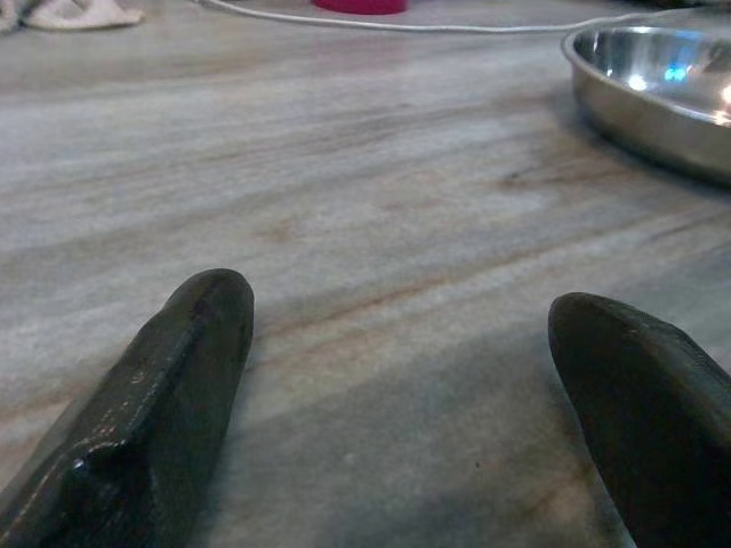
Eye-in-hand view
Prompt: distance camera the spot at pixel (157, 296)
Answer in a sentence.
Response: From the lens, the spot at pixel (157, 296) is about 112 millimetres away.

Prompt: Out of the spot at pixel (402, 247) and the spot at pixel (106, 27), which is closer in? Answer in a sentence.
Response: Depth-wise, of the spot at pixel (402, 247) and the spot at pixel (106, 27), the nearer is the spot at pixel (402, 247).

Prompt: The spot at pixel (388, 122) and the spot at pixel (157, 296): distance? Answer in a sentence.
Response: Going straight from the spot at pixel (388, 122) to the spot at pixel (157, 296) covers 122 millimetres.

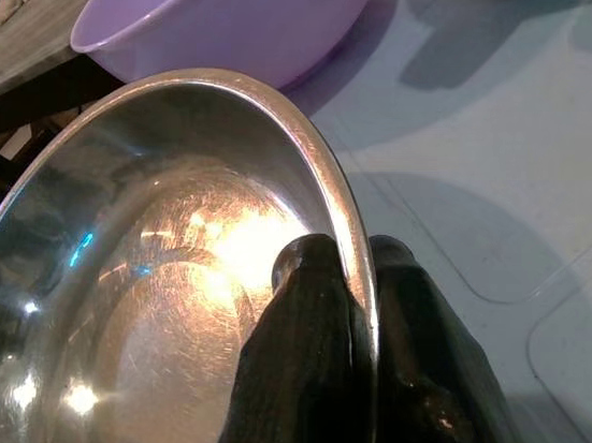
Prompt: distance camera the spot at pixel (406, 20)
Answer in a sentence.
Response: From the lens, the spot at pixel (406, 20) is about 179 millimetres away.

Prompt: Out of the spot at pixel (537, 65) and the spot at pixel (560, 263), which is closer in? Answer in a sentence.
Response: Depth-wise, of the spot at pixel (537, 65) and the spot at pixel (560, 263), the nearer is the spot at pixel (560, 263).

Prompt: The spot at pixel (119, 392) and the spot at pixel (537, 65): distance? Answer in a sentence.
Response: Going straight from the spot at pixel (119, 392) to the spot at pixel (537, 65) covers 171 millimetres.

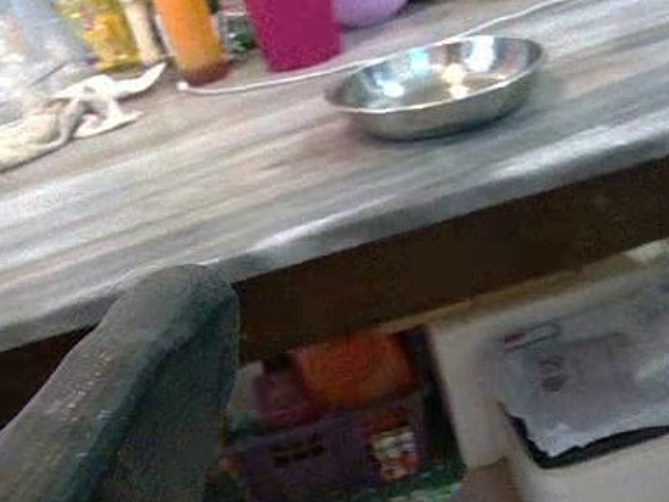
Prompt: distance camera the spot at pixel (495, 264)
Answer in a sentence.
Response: From the lens, the spot at pixel (495, 264) is about 440 millimetres away.

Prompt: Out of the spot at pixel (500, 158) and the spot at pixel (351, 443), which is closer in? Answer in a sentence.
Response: Depth-wise, of the spot at pixel (500, 158) and the spot at pixel (351, 443), the nearer is the spot at pixel (500, 158).

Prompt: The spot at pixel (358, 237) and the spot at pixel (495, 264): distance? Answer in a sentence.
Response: Going straight from the spot at pixel (358, 237) to the spot at pixel (495, 264) covers 98 millimetres.

